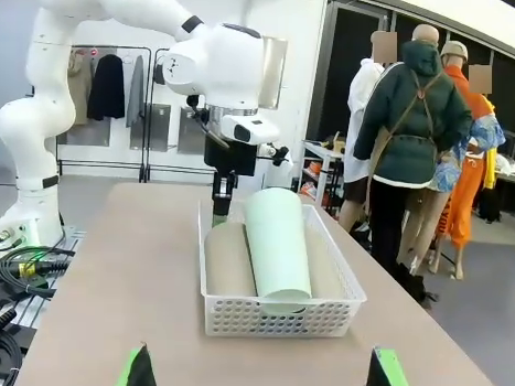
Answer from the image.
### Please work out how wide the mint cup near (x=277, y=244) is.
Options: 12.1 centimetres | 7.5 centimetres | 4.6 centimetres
7.5 centimetres

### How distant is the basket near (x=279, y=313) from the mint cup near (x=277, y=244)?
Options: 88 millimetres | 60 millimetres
88 millimetres

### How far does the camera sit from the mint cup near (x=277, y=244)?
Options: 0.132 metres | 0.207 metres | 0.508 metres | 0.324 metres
0.508 metres

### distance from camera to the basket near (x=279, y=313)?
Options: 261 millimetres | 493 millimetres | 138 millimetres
493 millimetres

